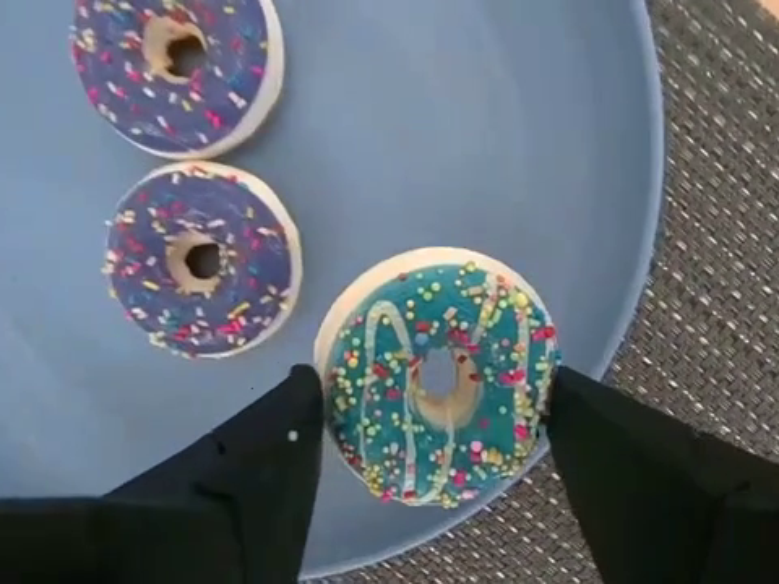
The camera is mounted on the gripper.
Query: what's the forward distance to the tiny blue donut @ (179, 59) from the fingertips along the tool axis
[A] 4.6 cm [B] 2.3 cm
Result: [A]
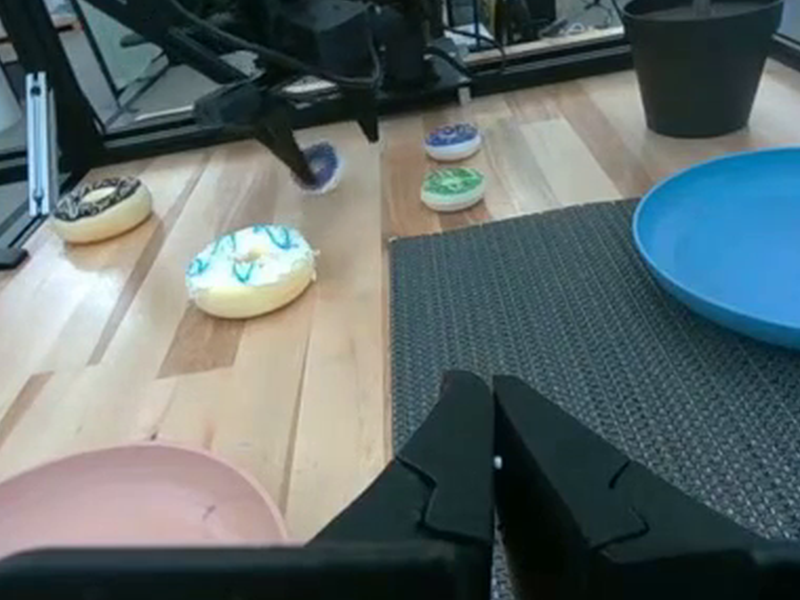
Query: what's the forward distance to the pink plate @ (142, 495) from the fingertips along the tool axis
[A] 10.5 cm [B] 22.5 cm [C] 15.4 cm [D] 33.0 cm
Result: [C]
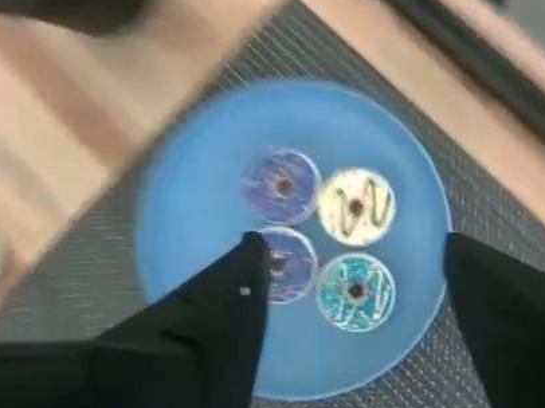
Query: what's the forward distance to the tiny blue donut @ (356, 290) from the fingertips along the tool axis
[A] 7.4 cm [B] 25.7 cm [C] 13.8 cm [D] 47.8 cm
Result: [C]
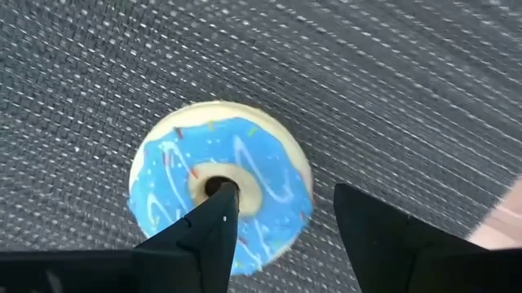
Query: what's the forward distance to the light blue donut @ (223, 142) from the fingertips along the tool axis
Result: 0.9 cm
